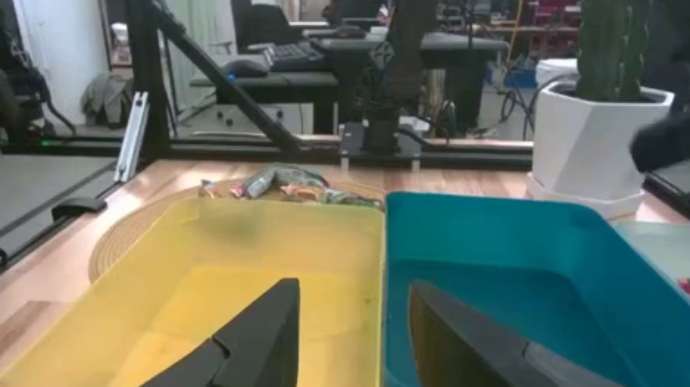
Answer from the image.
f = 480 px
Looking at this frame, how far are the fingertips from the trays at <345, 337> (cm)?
27.3 cm.
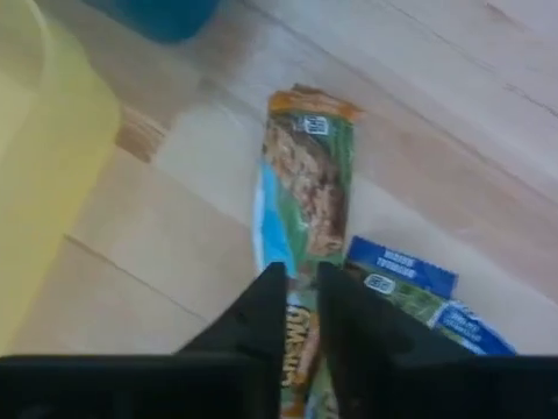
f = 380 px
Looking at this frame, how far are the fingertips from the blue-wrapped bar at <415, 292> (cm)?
6.0 cm.
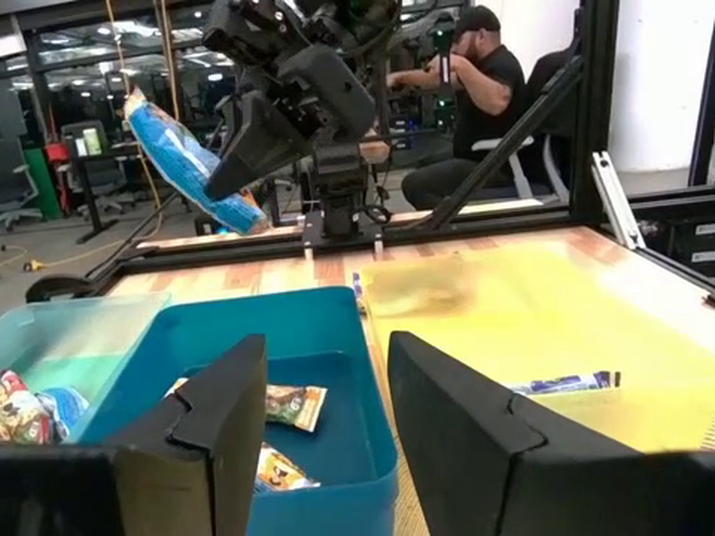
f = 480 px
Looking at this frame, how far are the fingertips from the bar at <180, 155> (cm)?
26.3 cm.
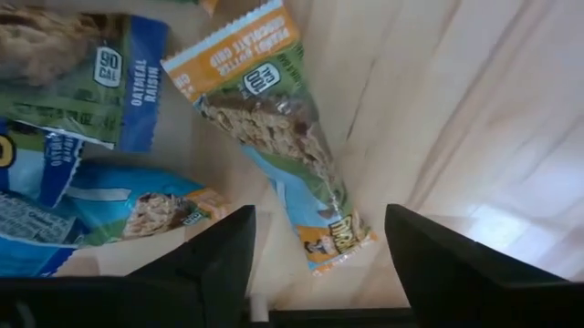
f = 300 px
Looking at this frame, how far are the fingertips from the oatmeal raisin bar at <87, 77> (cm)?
8.7 cm.
